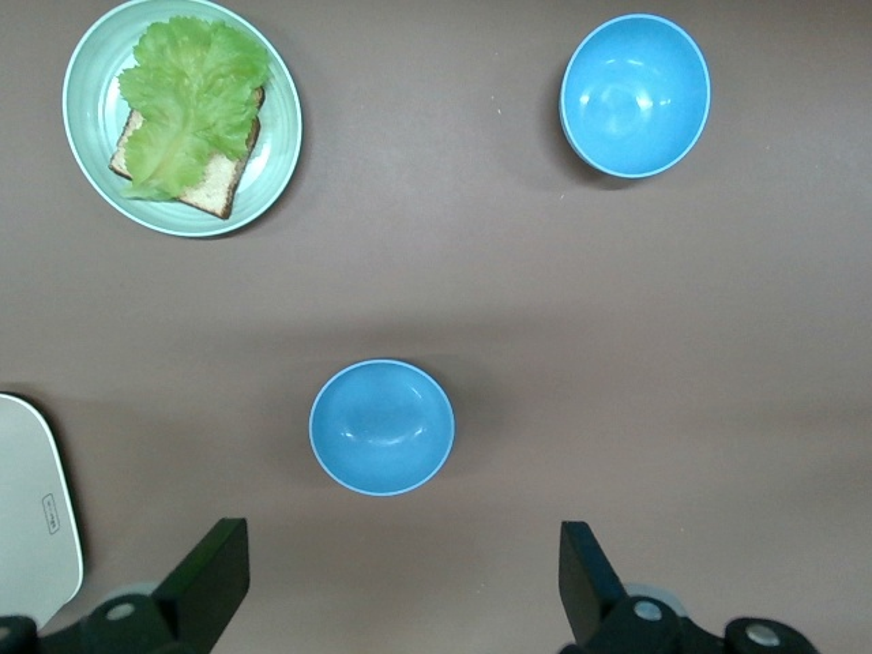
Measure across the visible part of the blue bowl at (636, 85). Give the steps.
Physical size ~ 13.3 cm
Edge pixels: (561, 86), (709, 105)
Apparent size = sqrt((709 - 561)**2 + (105 - 86)**2) = 149 px
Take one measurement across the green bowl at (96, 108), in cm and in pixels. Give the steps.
Physical size ~ 20.0 cm
Edge pixels: (64, 118), (300, 118)
Apparent size = 300 - 64 = 236 px
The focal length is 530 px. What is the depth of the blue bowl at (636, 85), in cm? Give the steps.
Distance = focal length * physical size / apparent size = 530 * 13.3 / 149 = 47.3 cm
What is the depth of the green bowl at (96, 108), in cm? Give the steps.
Distance = focal length * physical size / apparent size = 530 * 20.0 / 236 = 44.9 cm
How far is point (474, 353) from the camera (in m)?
0.544
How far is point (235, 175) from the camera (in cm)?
47.6
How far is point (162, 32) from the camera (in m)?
0.450
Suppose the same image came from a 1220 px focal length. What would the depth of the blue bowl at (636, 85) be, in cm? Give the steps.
Distance = focal length * physical size / apparent size = 1220 * 13.3 / 149 = 108.9 cm
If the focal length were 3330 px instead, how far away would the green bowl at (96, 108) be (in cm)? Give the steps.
Distance = focal length * physical size / apparent size = 3330 * 20.0 / 236 = 282.2 cm
